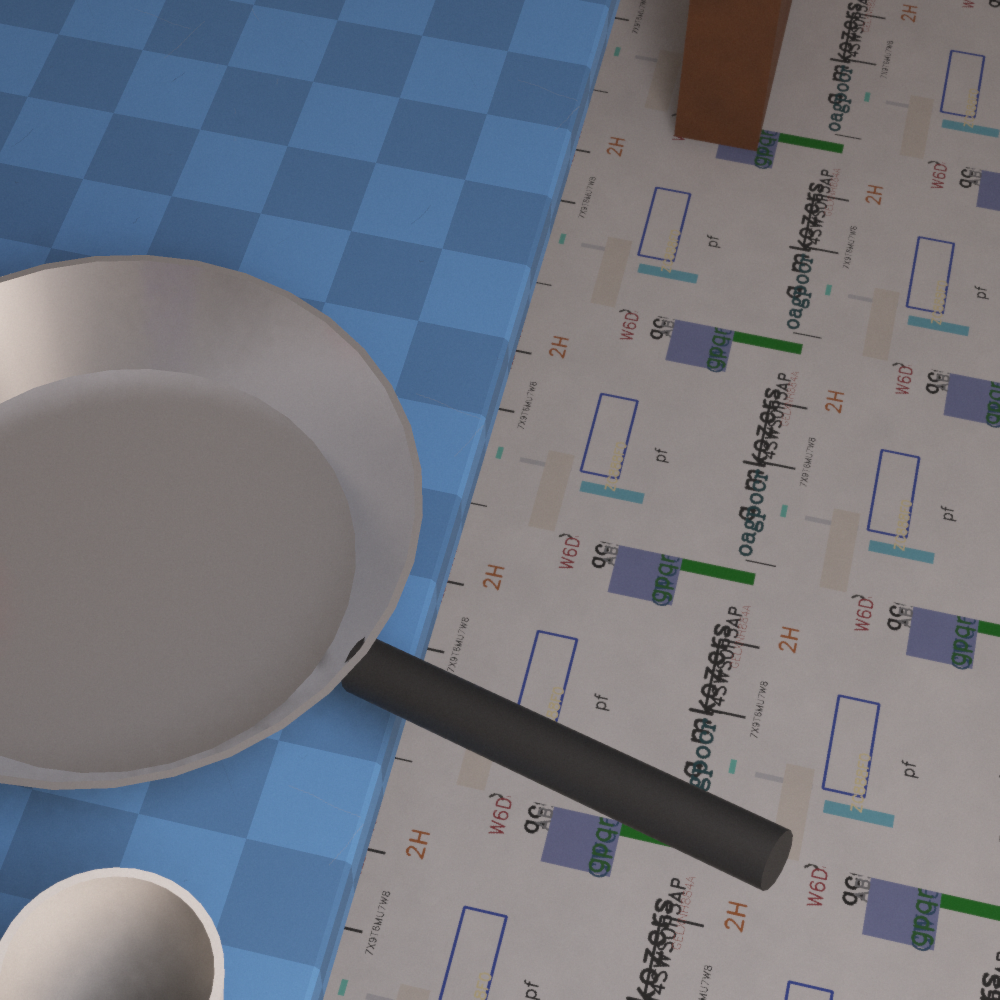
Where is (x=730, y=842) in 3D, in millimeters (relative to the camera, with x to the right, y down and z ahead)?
(76, 112, 718)

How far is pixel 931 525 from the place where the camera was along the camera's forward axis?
1886mm

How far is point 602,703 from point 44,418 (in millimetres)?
954

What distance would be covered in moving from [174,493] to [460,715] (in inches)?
6.93

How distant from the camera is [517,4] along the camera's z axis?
1.034 meters

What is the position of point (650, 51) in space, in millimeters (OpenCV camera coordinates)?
(151, -451, 2196)

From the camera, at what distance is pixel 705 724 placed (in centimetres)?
177.5

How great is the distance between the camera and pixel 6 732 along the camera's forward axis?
2.665 ft

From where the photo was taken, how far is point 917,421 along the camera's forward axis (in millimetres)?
1947

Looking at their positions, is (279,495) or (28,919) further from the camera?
(279,495)

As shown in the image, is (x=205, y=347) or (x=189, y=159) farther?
(x=189, y=159)

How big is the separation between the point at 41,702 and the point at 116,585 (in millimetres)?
56

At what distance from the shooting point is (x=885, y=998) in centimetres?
164.9

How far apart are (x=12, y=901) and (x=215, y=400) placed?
22.6 centimetres

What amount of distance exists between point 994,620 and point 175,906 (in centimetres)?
126.2

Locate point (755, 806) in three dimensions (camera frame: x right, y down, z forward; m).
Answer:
(0.203, 0.243, 1.735)

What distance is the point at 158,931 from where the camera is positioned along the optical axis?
2.304 feet

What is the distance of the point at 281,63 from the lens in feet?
3.314

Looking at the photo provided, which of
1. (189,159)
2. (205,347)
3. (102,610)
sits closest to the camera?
(102,610)

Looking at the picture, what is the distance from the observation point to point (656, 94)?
216.4 centimetres

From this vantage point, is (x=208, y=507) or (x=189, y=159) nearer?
(x=208, y=507)

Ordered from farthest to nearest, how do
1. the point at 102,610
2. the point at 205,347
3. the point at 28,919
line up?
the point at 205,347, the point at 102,610, the point at 28,919

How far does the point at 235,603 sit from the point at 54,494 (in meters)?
0.090
